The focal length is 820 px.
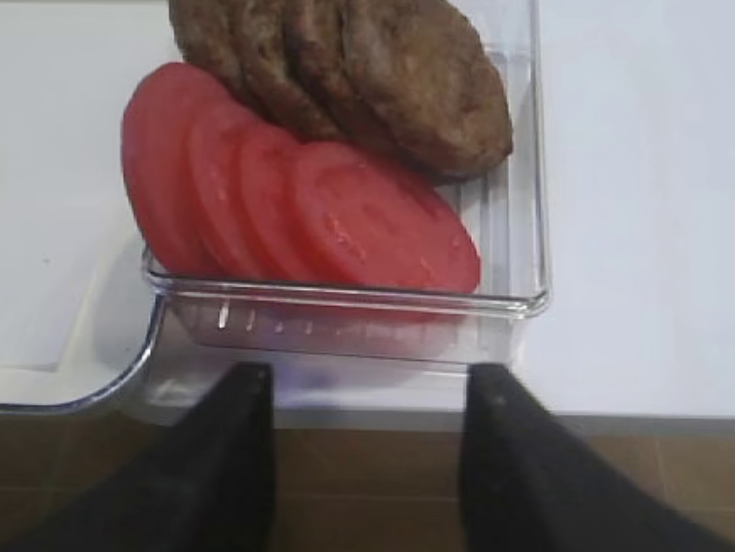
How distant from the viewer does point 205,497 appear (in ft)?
0.265

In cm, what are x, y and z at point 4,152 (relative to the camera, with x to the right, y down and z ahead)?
(-15.9, -5.4, 36.3)

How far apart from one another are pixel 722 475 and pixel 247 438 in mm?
1243

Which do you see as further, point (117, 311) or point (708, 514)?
point (708, 514)

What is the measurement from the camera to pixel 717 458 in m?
1.207

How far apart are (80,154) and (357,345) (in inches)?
6.27

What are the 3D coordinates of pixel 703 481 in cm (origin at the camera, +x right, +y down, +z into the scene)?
(47.9, 29.3, 119.0)

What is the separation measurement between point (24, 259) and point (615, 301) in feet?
0.761

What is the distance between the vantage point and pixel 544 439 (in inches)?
3.70

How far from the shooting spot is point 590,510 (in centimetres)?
7.8

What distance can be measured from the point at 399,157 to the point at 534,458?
24.4 cm

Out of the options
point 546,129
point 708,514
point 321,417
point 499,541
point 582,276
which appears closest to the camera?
point 499,541

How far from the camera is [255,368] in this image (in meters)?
0.116

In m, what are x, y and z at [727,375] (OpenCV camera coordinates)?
(0.129, 0.036, 0.299)

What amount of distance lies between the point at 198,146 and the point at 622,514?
22.5cm

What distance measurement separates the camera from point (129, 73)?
0.391 meters

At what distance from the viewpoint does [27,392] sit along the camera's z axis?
29.1 centimetres

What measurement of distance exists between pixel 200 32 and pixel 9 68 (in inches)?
5.54

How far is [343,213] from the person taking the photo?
0.291 meters

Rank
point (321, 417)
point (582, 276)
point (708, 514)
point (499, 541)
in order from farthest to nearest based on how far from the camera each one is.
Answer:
1. point (708, 514)
2. point (582, 276)
3. point (321, 417)
4. point (499, 541)

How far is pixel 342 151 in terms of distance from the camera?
314 mm

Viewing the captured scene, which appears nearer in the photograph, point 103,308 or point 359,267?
point 359,267

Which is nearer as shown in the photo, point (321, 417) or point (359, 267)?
point (359, 267)
